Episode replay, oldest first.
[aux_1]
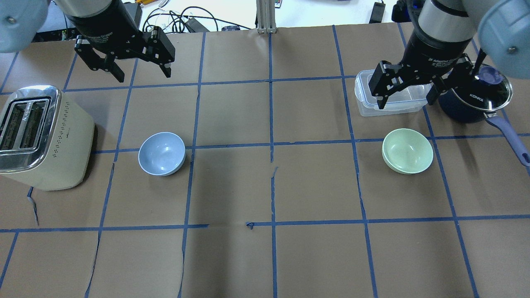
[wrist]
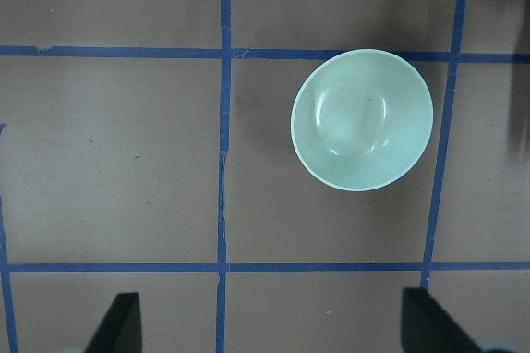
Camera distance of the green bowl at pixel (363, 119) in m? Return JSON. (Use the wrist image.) {"value_m": 0.452}
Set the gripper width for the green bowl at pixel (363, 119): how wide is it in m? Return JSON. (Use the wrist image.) {"value_m": 0.133}
